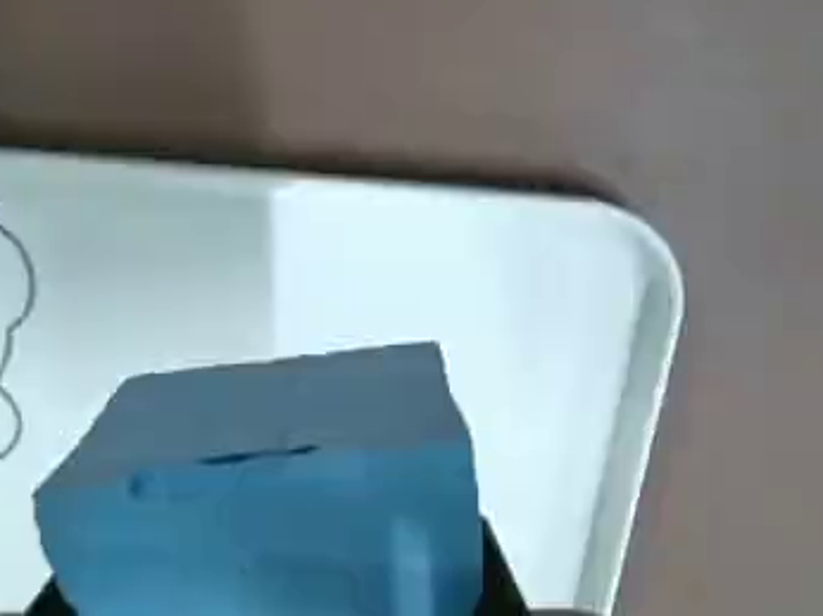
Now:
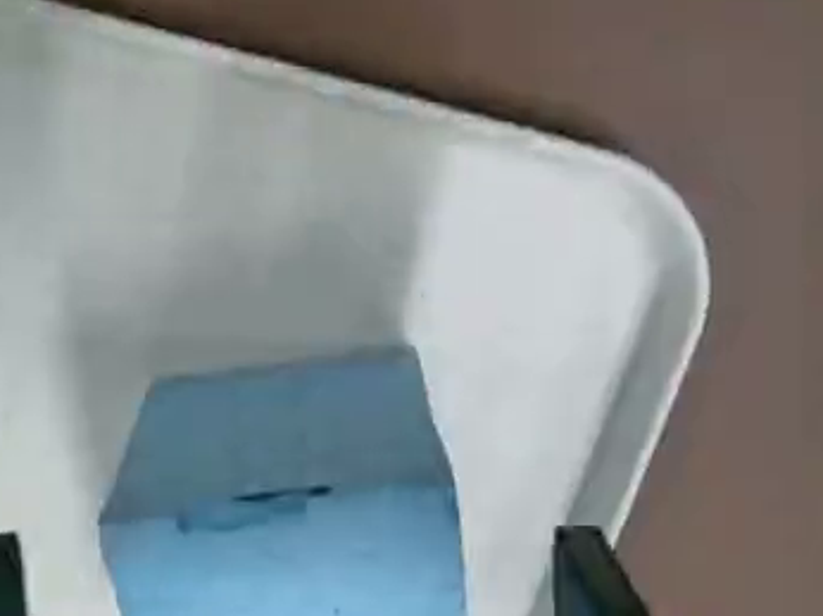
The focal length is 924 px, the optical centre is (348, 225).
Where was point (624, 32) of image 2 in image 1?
[598, 109]
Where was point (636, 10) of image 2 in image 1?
[604, 92]
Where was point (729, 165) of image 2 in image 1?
[696, 194]
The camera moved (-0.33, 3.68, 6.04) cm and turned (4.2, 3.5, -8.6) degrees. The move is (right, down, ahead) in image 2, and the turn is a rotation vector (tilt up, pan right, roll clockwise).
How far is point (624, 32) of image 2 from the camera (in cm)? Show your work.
Match in image 1: (598, 109)
Lens distortion: small
Corrected for the turn = (598, 109) rotated by (-4.2, -3.5, 8.6) degrees = (547, 212)
Disparity in y = 212 - 32 = 180 px
Pixels from centre = 212 - 225 = -13 px
Depth = (focal length × move down - pixels from centre × move ahead) / disparity = (924 × 3.68 - (-13) × 6.04) / 180 = (3400.32 - (-78.52)) / 180 = 3478.84 / 180 = 19.3 cm
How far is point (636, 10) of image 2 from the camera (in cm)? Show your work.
Match in image 1: (604, 92)
Lens distortion: small
Corrected for the turn = (604, 92) rotated by (-4.2, -3.5, 8.6) degrees = (554, 196)
Disparity in y = 196 - 10 = 186 px
Pixels from centre = 196 - 225 = -29 px
Depth = (focal length × move down - pixels from centre × move ahead) / disparity = (924 × 3.68 - (-29) × 6.04) / 186 = (3400.32 - (-175.16)) / 186 = 3575.48 / 186 = 19.2 cm
